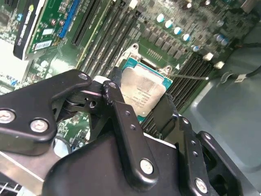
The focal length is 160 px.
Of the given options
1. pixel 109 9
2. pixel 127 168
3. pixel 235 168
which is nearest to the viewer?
pixel 127 168

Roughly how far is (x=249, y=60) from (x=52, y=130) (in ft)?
0.740

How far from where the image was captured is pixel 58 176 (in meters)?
0.051

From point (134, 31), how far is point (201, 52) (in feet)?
0.294

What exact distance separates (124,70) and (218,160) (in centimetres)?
9.3

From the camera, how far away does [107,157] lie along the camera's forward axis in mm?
65

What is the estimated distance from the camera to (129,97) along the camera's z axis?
0.146m

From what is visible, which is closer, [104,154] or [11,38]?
[104,154]

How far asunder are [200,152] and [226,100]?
0.139 meters

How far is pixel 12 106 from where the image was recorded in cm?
6.1

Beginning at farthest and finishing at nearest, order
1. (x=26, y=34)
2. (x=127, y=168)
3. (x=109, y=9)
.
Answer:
(x=109, y=9) → (x=26, y=34) → (x=127, y=168)

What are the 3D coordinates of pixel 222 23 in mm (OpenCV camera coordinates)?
(120, -95, 207)

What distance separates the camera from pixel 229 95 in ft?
0.654

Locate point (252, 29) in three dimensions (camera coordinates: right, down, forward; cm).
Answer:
(16.3, -9.0, 21.2)

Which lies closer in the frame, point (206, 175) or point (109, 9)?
point (206, 175)

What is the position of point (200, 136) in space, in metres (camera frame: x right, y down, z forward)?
(0.049, 0.027, 0.111)

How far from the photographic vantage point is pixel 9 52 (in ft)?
0.667

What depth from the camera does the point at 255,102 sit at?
16.5 centimetres

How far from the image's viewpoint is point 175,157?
0.086m

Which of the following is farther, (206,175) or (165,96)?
(165,96)

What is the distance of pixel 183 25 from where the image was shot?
20.7cm

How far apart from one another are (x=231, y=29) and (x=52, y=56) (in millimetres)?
242

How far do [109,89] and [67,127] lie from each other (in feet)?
0.617
